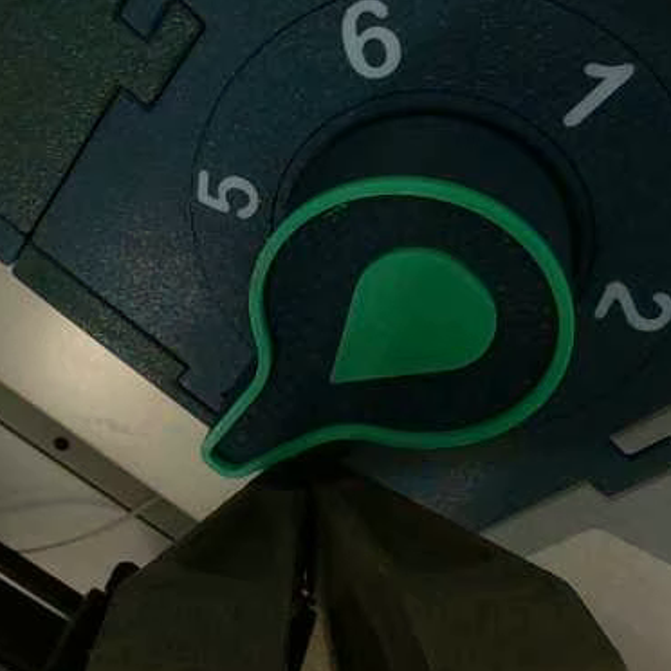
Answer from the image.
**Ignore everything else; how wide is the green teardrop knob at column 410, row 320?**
4.0 centimetres

